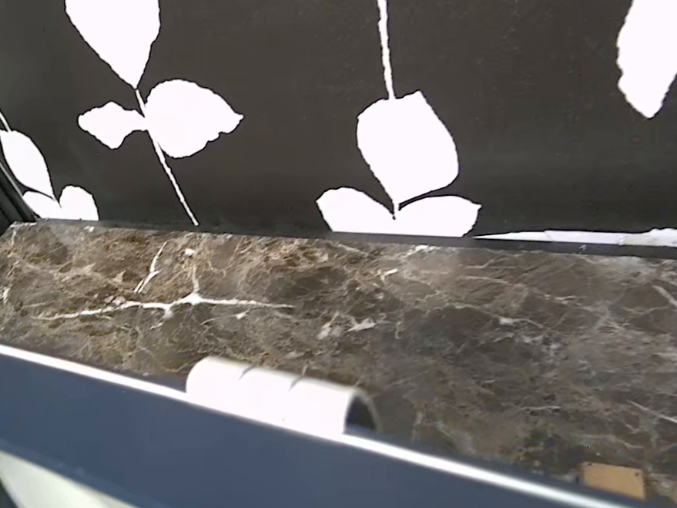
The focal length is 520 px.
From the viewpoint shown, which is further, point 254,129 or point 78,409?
point 254,129

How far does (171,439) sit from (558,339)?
1.044ft

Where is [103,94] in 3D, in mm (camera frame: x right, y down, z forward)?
(-231, -147, 483)

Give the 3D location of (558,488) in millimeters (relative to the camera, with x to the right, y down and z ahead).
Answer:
(31, 32, 83)

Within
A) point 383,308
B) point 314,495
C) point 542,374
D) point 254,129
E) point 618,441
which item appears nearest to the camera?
point 314,495

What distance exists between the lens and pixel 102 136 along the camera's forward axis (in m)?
0.520

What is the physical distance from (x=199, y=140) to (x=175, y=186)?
74 millimetres

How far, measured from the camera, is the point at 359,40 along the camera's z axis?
15.10 inches

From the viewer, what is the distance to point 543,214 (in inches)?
16.94

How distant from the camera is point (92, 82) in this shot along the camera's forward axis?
18.82 inches

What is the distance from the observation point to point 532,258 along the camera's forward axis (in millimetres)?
417

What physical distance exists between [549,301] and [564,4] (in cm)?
16.8

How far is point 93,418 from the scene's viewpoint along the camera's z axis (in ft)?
0.335

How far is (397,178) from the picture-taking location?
1.463 feet

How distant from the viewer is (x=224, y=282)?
46.2cm

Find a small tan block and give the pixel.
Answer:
[611, 481]
